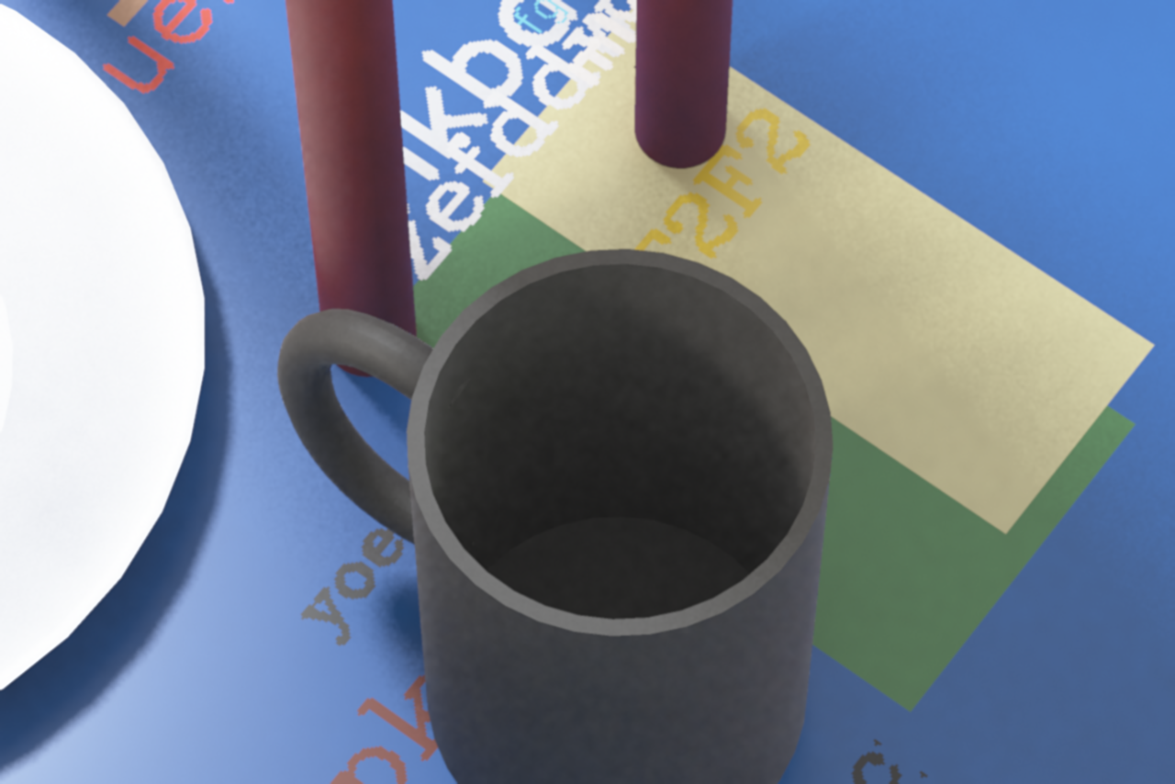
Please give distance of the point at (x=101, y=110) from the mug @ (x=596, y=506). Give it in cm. roughly 13.0 centimeters
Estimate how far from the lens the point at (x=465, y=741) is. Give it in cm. roughly 92.6 centimeters
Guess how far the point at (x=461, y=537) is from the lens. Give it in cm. roughly 94.1 centimeters
